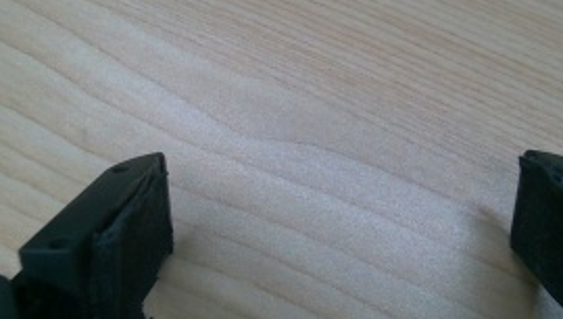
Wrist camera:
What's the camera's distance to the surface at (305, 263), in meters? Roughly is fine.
0.10 m

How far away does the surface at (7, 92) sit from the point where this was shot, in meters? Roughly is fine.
0.13 m

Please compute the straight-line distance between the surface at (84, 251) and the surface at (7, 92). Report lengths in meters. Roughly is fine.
0.09 m

